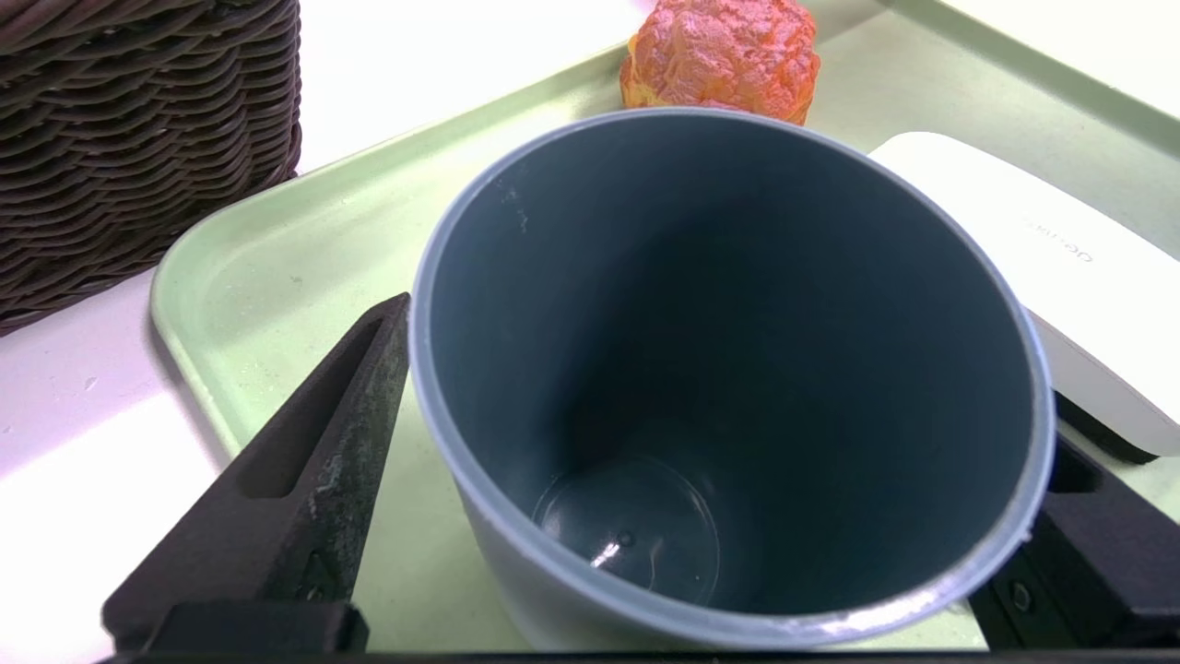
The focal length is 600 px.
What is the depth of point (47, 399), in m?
0.17
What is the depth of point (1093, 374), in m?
0.17
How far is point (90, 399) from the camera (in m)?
0.17
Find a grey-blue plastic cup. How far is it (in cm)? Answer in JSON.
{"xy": [731, 376], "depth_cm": 12.5}
